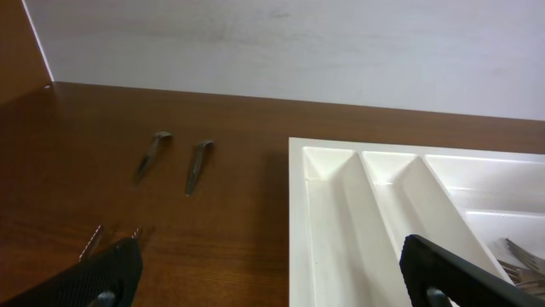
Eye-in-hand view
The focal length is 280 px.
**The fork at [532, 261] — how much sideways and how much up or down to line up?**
10.6 inches to the right and 6.0 inches down, roughly.

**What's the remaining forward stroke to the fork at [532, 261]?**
Something like 5.4 inches.

